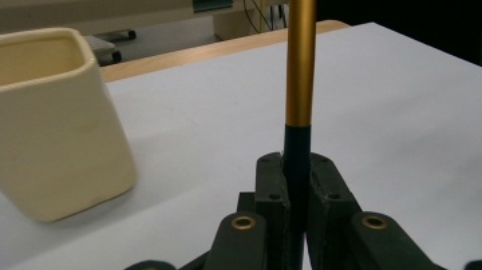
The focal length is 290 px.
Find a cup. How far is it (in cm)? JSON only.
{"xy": [56, 162], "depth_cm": 18.4}
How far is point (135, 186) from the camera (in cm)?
24.6
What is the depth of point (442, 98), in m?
0.368
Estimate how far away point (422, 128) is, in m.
0.320
